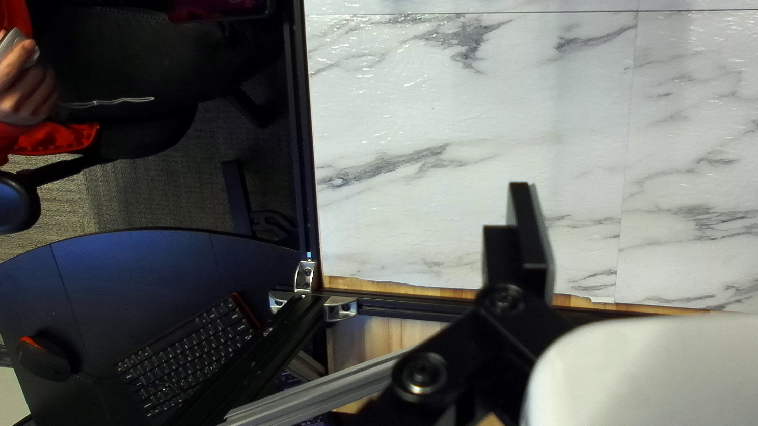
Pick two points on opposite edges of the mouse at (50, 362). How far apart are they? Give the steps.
True size ≈ 10.3 cm
Endpoints: (17, 342), (71, 375)
Size in pixels = √((71 - 17)² + (375 - 342)²) = 63 px
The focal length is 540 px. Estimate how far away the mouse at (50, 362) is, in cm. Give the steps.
Depth = focal length · true size / size in pixels = 540 · 10.3 / 63 = 88.3 cm
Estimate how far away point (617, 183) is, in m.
0.503
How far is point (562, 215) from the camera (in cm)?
51.9
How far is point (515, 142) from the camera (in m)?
0.509
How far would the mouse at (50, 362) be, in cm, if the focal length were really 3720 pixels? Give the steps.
Depth = focal length · true size / size in pixels = 3720 · 10.3 / 63 = 608.2 cm
